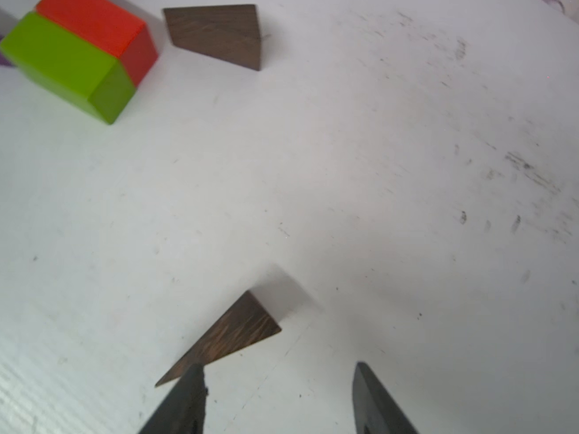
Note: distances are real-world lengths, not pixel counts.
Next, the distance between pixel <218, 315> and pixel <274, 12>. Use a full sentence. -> The direct distance between pixel <218, 315> and pixel <274, 12> works out to 0.208 metres.
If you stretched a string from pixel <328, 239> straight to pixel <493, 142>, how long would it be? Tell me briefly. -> The 3D distance between pixel <328, 239> and pixel <493, 142> comes to 0.146 metres.
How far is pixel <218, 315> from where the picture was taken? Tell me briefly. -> Along the camera's viewing axis, pixel <218, 315> is 0.173 metres out.
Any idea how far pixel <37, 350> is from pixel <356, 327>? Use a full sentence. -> The real-world distance between pixel <37, 350> and pixel <356, 327> is approximately 0.179 metres.
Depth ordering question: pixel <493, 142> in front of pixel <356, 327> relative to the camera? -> No.
